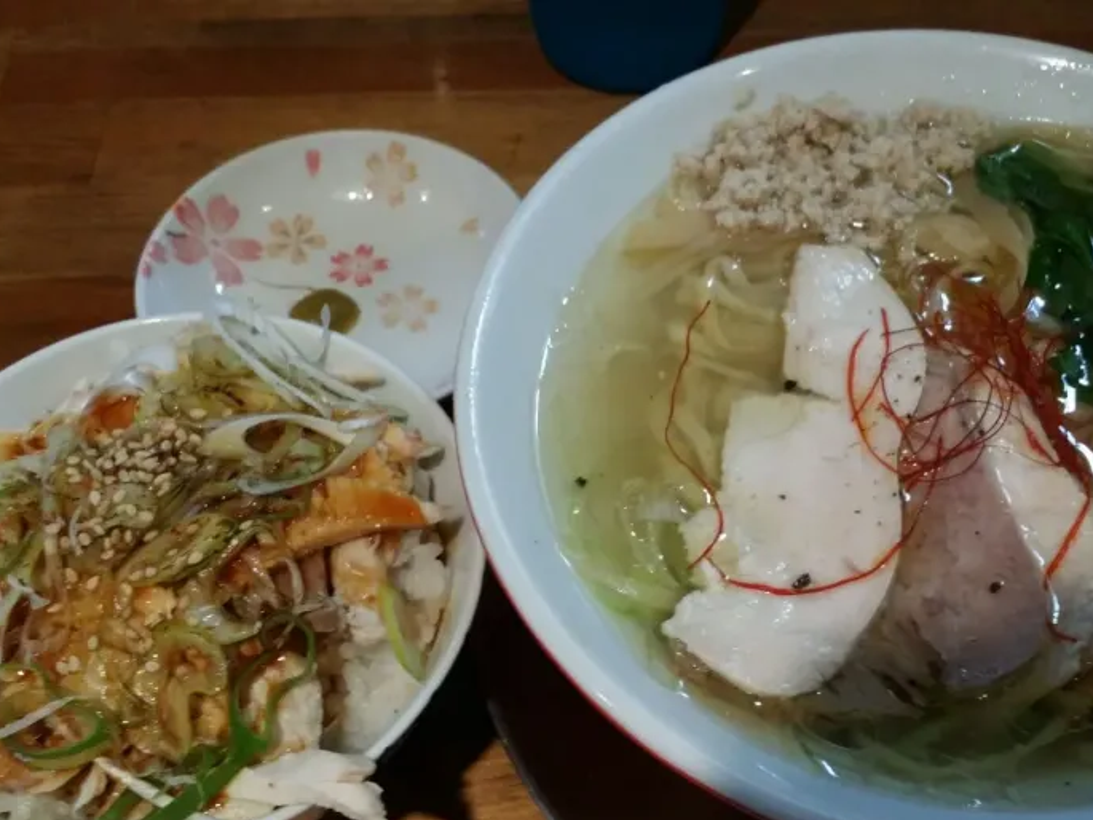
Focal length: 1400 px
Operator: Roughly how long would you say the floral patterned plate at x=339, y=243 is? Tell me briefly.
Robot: I'd put the floral patterned plate at x=339, y=243 at 9.5 cm.
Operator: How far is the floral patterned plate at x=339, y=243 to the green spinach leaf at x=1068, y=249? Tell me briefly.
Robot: Straight line: 20.0 cm.
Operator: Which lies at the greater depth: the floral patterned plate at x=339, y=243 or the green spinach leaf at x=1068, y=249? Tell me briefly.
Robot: The floral patterned plate is further.
